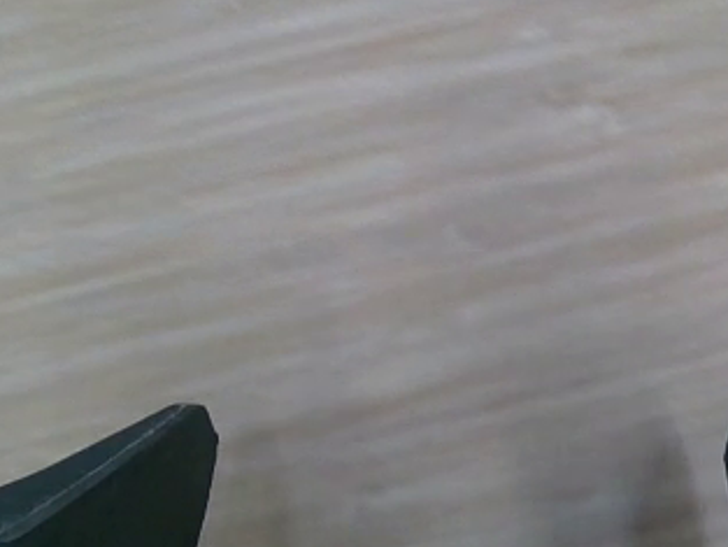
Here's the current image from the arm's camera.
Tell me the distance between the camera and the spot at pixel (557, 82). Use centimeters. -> around 20.8 cm
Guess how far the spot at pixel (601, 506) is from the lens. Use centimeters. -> around 16.7 cm
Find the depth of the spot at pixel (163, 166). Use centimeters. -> around 21.0 cm
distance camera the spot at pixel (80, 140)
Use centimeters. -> around 21.5 cm
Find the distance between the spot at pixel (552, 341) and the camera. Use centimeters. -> around 18.2 cm
